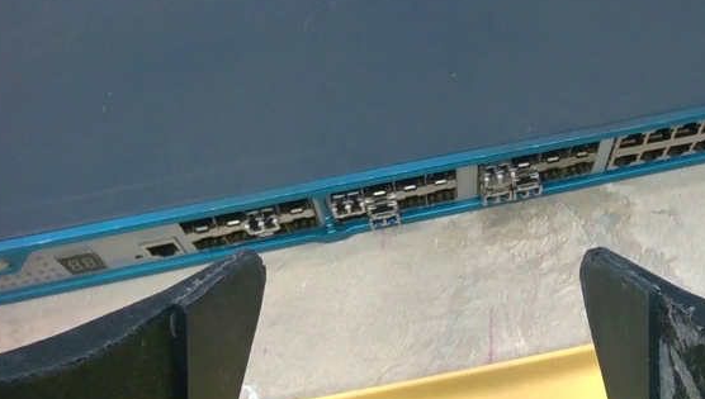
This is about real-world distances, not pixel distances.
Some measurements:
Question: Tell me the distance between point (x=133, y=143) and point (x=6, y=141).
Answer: 2.5 inches.

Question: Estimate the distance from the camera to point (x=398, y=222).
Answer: 10.3 inches.

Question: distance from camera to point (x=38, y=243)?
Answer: 9.7 inches.

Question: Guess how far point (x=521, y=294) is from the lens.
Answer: 9.3 inches.

